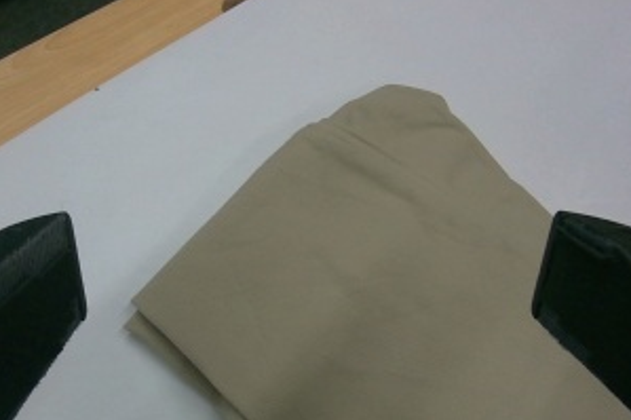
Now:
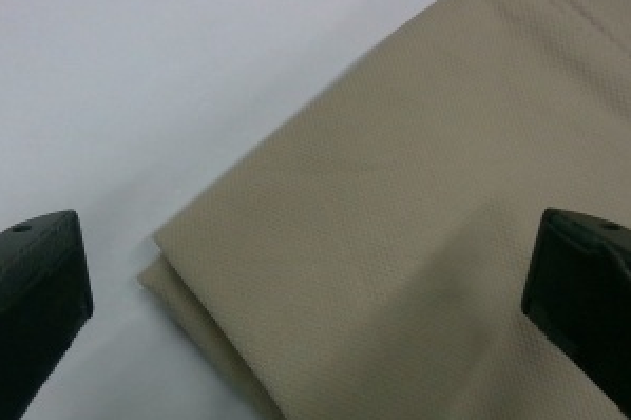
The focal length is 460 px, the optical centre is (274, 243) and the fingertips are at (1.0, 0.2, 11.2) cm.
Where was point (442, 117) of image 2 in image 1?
[300, 207]
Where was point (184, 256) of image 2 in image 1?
[155, 309]
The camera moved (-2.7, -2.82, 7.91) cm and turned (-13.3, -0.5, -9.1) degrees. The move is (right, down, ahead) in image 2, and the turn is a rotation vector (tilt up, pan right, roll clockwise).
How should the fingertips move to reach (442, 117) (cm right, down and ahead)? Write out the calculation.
Same point in image 1: (300, 207)
Lens distortion: small
Corrected for the turn = (300, 207) rotated by (13.3, 0.5, 9.1) degrees = (320, 101)
Parallax in x = 320 - 442 = -122 px
Pixels from centre = 320 - 274 = 46 px
Depth = (focal length * move right - pixels from centre * move ahead) / parallax = (460 * (-2.7) - 46 * 7.91) / (-122) = (-1242 - 363.86) / (-122) = -1605.86 / (-122) = 13.2 cm
Right of the camera = (x - centre x) * depth / focal length = (442 - 274) * 13.2 / 460 = 4.8 cm
Down from the camera = (y - centre y) * depth / focal length = (117 - 243) * 13.2 / 460 = -3.6 cm
From the fingertips = (right, down, depth) - fingertips = (4.8, -3.6, 13.2) - (1.0, 0.2, 11.2) = (3.8, -3.8, 2.0) cm
Between the fingers? no
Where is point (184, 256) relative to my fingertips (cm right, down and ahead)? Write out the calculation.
Same point in image 1: (155, 309)
Lens distortion: small
Corrected for the turn = (155, 309) rotated by (13.3, 0.5, 9.1) degrees = (159, 183)
Parallax in y = 183 - 256 = -73 px
Pixels from centre = 183 - 243 = -60 px
Depth = (focal length * move down - pixels from centre * move ahead) / parallax = (460 * (-2.82) - (-60) * 7.91) / (-73) = (-1297.2 - (-474.6)) / (-73) = -822.6 / (-73) = 11.3 cm
Right of the camera = (x - centre x) * depth / focal length = (184 - 274) * 11.3 / 460 = -2.2 cm
Down from the camera = (y - centre y) * depth / focal length = (256 - 243) * 11.3 / 460 = 0.3 cm
From the fingertips = (right, down, depth) - fingertips = (-2.2, 0.3, 11.3) - (1.0, 0.2, 11.2) = (-3.2, 0.1, 0.1) cm
Between the fingers? maybe
